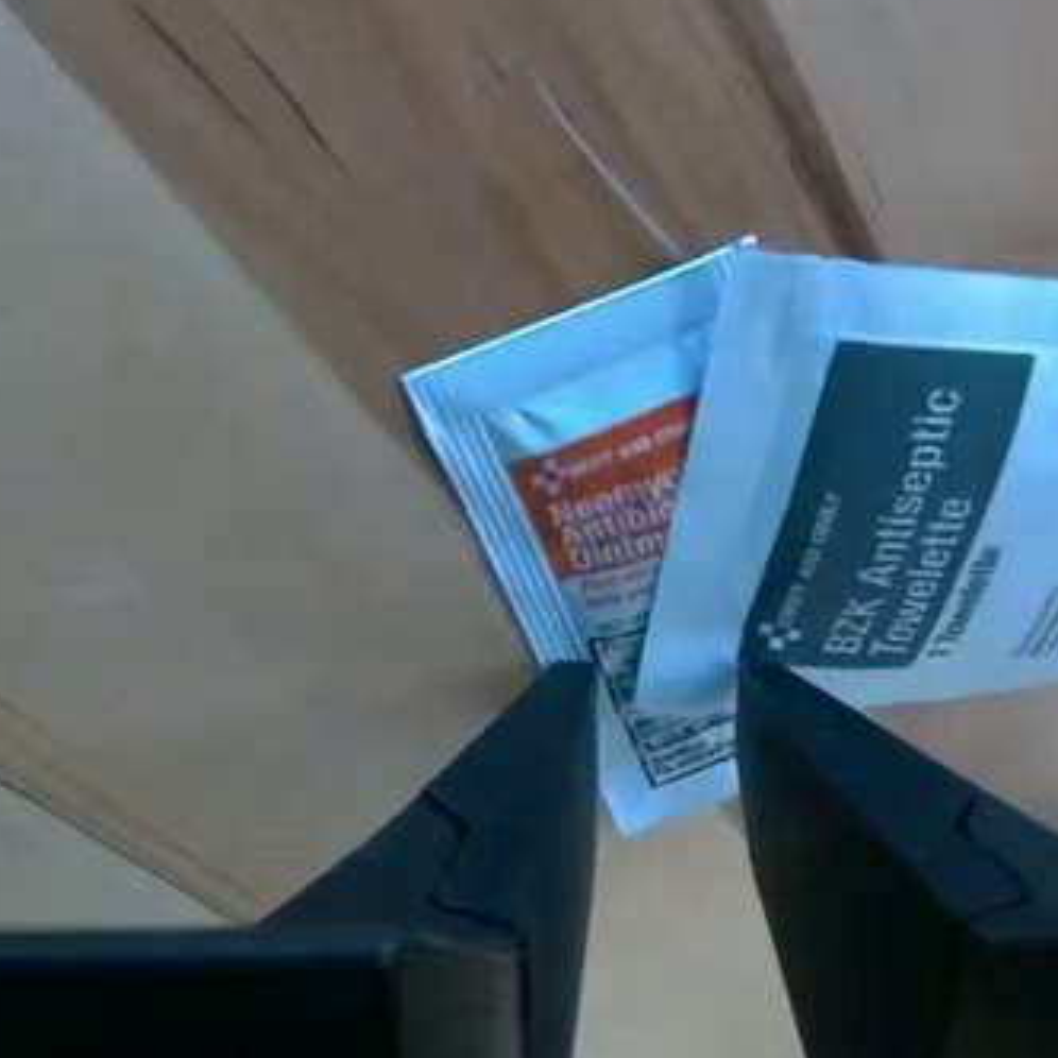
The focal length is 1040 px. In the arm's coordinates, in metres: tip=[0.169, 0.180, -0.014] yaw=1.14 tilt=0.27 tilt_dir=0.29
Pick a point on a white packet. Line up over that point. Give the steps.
White packet: at (960, 425)
Where the gripper would land: (647, 654)
Error right in the image ~ 0.033 m
Error up in the image ~ 0.025 m
Image right, in the arm's axes = (cos(yaw), sin(yaw)) = (cos(1.14), sin(1.14)) = (0.418, 0.909)
Image up, in the arm's axes = (-sin(yaw), cos(yaw)) = (-0.909, 0.418)
Move = error right * image right + error up * image up = 0.033 * (0.418, 0.909) + 0.025 * (-0.909, 0.418) = (-0.009, 0.040) m
New position = tip + move = (0.169, 0.180) + (-0.009, 0.040) = (0.160, 0.220) m
Distance to move = sqrt((-0.009)**2 + 0.040**2) = 0.041 m
Lined up before moving (within 0.02 m)? 0.041 >= 0.02, so no
